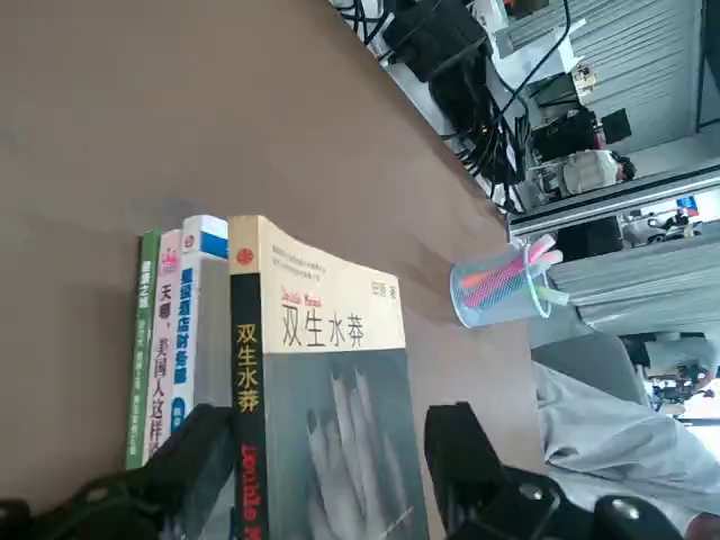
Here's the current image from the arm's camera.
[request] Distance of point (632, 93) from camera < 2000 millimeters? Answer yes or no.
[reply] no
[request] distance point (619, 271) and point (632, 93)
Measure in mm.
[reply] About 2412 millimeters.
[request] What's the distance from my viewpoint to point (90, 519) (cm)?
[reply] About 8.4 centimeters from the camera.
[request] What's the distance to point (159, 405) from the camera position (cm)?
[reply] Estimated at 18.4 centimeters.
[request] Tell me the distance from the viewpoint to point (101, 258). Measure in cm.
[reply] Close to 20.0 centimeters.
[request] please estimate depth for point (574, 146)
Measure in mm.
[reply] Roughly 5613 millimeters.
